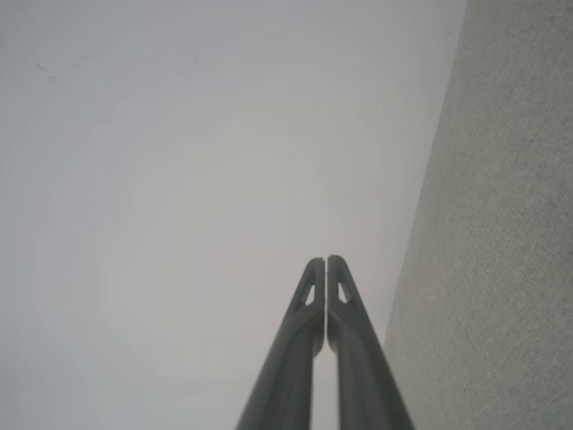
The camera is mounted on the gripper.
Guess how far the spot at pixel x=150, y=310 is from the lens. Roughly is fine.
I'd say 74 cm.

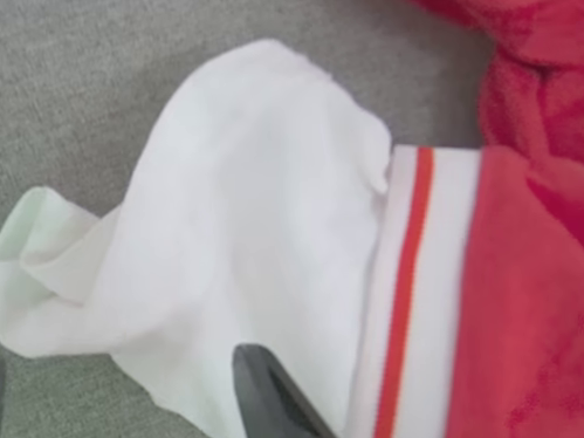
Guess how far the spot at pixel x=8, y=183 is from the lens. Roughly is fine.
I'd say 15 cm.

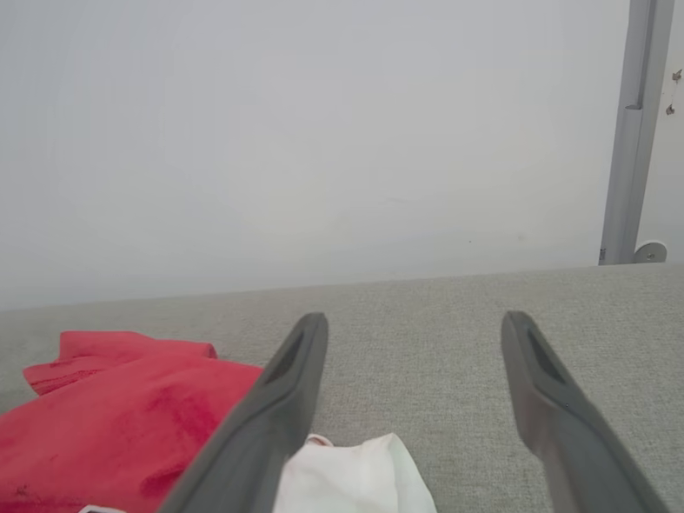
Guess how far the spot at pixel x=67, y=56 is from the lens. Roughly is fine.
I'd say 51 cm.

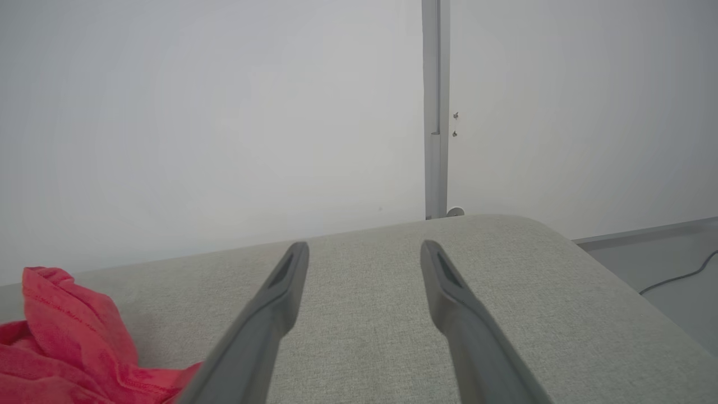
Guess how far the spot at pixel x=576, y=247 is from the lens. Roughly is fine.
I'd say 38 cm.

